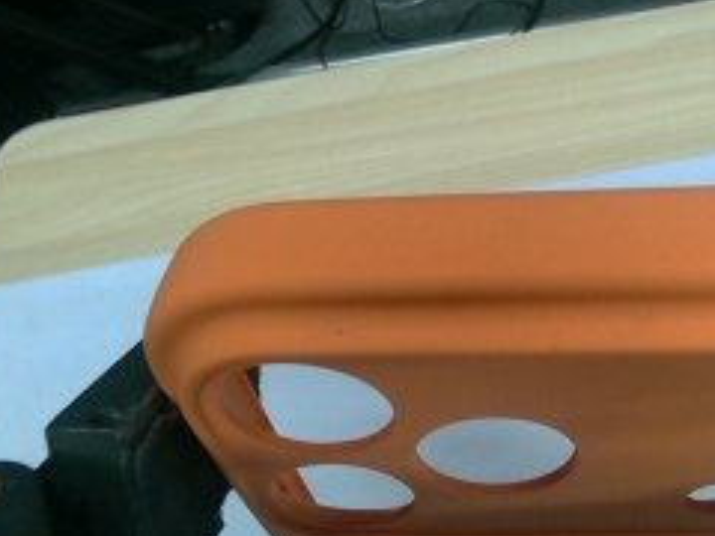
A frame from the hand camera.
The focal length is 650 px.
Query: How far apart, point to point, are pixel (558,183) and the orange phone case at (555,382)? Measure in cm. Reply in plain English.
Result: Roughly 22.7 cm.
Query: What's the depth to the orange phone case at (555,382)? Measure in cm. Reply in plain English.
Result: I'd say 5.4 cm.
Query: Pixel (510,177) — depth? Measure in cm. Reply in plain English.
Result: Somewhere near 27.2 cm.
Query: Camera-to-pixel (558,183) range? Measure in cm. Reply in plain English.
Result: Approximately 26.6 cm.
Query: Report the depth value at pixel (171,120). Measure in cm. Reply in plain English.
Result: I'd say 32.8 cm.
